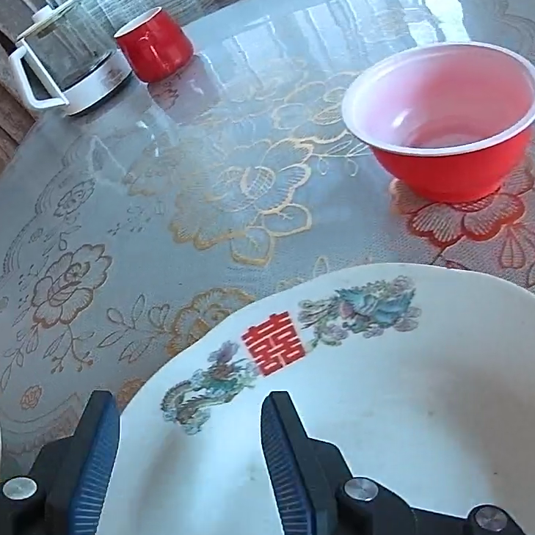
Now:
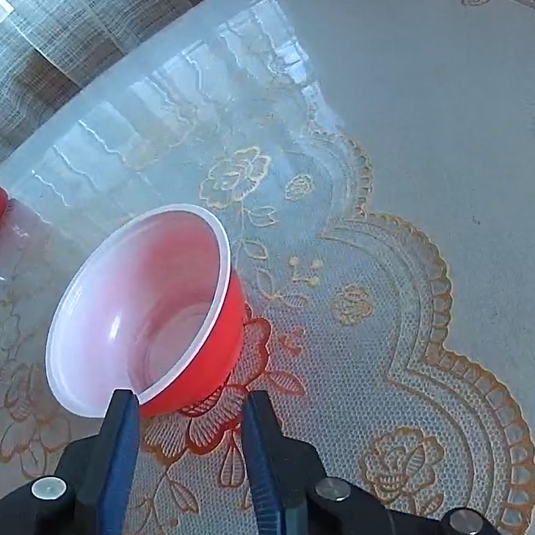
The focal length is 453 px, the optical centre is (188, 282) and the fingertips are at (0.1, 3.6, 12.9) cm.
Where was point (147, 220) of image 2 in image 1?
[444, 50]
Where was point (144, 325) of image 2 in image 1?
[416, 132]
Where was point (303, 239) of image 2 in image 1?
out of view
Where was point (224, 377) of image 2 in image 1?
[495, 187]
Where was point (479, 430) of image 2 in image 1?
out of view
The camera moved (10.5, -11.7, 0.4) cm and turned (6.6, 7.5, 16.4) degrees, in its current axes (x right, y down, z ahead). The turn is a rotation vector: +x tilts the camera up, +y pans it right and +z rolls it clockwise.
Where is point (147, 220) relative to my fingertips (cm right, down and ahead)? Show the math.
Match in image 1: (444, 50)
Lens distortion: too large to triangulate
Estimated depth ≈ 24.5 cm
Right of the camera = (x - centre x) · depth / focal length = (147 - 188) · 24.5 / 453 = -2.2 cm
Down from the camera = (y - centre y) · depth / focal length = (220 - 282) · 24.5 / 453 = -3.4 cm
From the fingertips = (right, down, depth) - fingertips = (-2.2, -3.4, 24.5) - (0.1, 3.6, 12.9) = (-2.3, -7.0, 11.6) cm
Between the fingers? no
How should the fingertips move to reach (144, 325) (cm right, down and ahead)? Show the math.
Match in image 1: (416, 132)
Lens distortion: too large to triangulate
Estimated depth ≈ 26.8 cm
Right of the camera = (x - centre x) · depth / focal length = (144 - 188) · 26.8 / 453 = -2.6 cm
Down from the camera = (y - centre y) · depth / focal length = (325 - 282) · 26.8 / 453 = 2.5 cm
From the fingertips = (right, down, depth) - fingertips = (-2.6, 2.5, 26.8) - (0.1, 3.6, 12.9) = (-2.7, -1.1, 13.9) cm
Between the fingers? no
